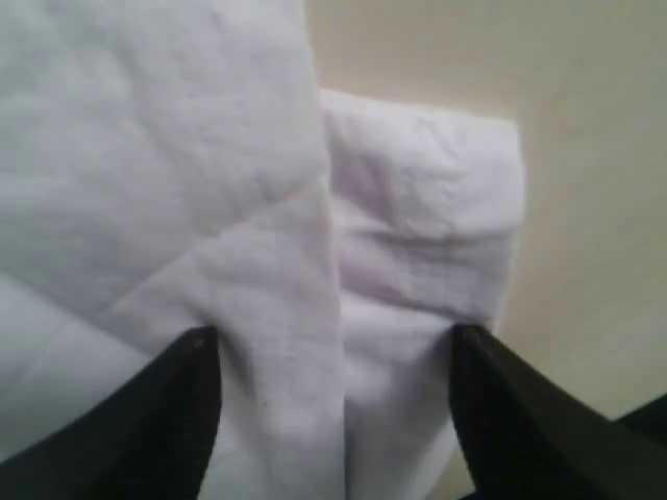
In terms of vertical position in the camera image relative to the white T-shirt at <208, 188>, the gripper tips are further down.
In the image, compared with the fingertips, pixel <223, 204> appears higher.
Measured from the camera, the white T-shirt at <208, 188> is 99 millimeters away.
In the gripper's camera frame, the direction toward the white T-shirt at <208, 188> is up.
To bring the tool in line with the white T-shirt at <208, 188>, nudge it left.
